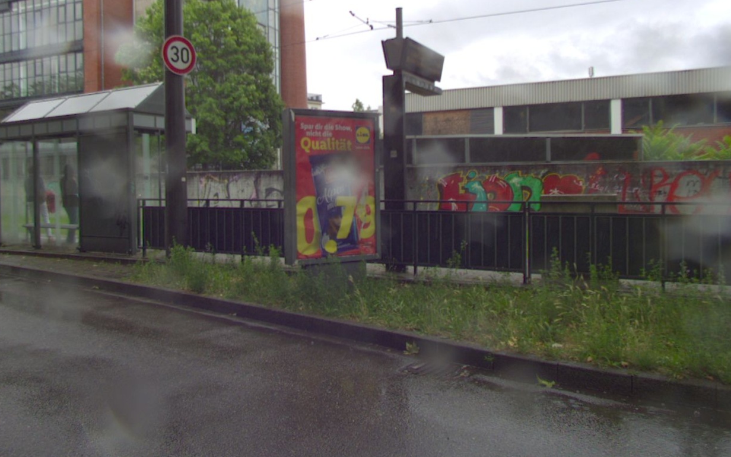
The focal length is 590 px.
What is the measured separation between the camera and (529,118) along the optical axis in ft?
88.5

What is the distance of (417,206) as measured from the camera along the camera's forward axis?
7.94 m

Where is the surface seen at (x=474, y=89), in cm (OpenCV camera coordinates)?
(426, -535, 2360)

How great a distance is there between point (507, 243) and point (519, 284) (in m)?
0.50

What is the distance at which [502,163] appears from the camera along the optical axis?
56.6ft

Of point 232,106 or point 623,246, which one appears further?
point 232,106

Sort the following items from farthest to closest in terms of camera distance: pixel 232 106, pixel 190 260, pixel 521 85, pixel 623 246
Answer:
pixel 232 106
pixel 521 85
pixel 190 260
pixel 623 246

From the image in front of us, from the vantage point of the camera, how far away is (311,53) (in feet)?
23.3

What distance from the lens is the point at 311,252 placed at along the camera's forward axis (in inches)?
284

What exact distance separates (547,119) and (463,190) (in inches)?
290

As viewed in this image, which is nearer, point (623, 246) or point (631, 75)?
point (623, 246)

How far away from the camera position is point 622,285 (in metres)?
6.14

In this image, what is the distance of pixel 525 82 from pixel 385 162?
16372 millimetres

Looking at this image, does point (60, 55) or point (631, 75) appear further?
point (60, 55)

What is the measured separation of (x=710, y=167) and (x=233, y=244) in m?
13.1

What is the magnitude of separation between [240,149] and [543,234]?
2648 cm

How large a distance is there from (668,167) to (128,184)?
13.6 meters

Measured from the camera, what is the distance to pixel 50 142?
512 inches

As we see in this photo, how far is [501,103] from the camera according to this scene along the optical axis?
23204 mm

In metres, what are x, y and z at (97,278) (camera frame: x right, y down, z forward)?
(-4.12, 0.76, 8.83)

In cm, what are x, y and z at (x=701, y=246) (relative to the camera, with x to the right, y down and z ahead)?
(356, 17, 676)

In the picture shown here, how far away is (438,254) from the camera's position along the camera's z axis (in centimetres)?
787

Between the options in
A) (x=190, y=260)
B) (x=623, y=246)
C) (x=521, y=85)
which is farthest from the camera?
(x=521, y=85)
